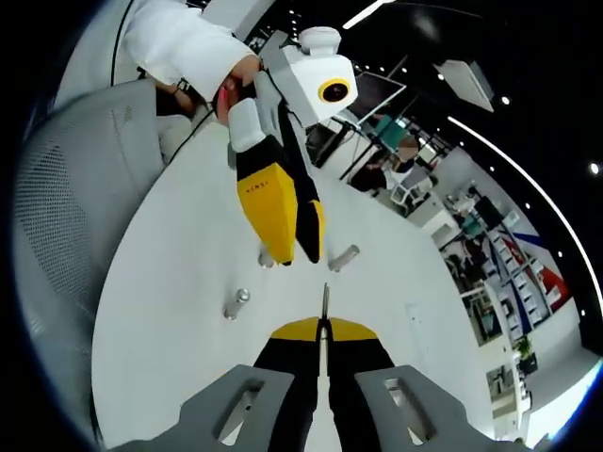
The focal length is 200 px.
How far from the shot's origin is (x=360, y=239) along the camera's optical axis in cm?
49.7

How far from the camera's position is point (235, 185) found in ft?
1.17

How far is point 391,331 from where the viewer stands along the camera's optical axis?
1.130ft

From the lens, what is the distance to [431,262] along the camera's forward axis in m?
0.74

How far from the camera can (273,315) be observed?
0.24 meters

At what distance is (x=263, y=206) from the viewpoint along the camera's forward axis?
98 mm

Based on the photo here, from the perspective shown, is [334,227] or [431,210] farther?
[431,210]

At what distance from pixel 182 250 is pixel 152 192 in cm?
11.9

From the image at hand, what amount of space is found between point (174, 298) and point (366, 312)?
316 millimetres

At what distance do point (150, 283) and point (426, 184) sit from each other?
3.52m

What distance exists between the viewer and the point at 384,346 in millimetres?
310

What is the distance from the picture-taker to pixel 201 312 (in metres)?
0.19

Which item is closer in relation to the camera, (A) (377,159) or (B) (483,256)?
(A) (377,159)

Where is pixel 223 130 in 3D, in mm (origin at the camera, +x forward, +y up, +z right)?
(467, 277, -248)

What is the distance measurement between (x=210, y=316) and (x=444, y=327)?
0.64m

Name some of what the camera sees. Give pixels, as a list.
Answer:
- cotter pin (325, 299)

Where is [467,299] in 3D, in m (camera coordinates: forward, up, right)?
(3.012, -1.424, 3.160)

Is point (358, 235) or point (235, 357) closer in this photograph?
point (235, 357)
